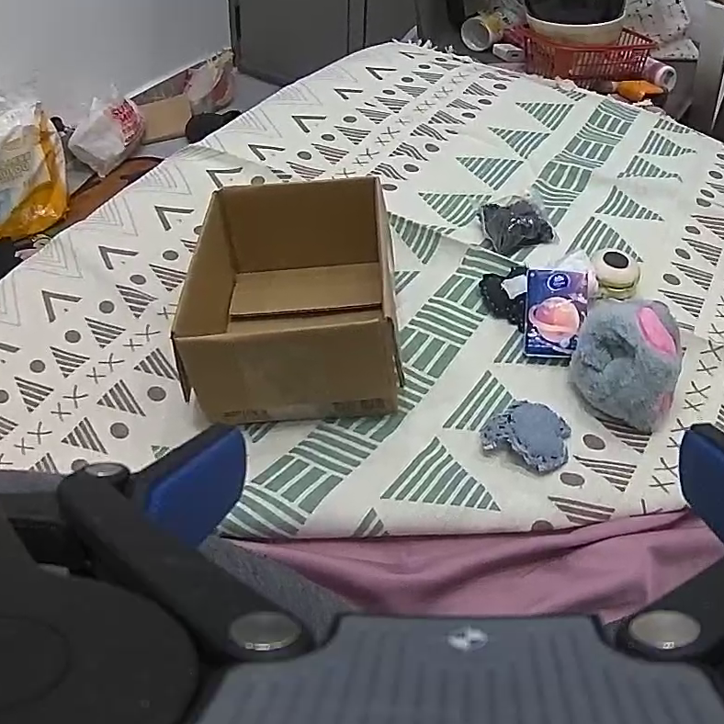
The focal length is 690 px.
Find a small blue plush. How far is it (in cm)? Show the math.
Position in the image: (526, 436)
Edges: (491, 418), (568, 453)
Size in pixels = √((568 − 491)² + (453 − 418)²) = 85 px
Actual size ≈ 6.2 cm
Distance = focal length × actual size / size in pixels = 690 × 6.2 / 85 = 50.3 cm
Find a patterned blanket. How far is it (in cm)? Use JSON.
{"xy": [657, 170], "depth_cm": 79.7}
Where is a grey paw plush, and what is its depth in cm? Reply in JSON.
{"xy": [627, 363], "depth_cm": 49.8}
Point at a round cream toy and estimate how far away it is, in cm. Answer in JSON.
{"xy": [617, 268], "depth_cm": 61.3}
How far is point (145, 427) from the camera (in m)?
0.49
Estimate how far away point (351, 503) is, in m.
0.44
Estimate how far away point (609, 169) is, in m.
0.80
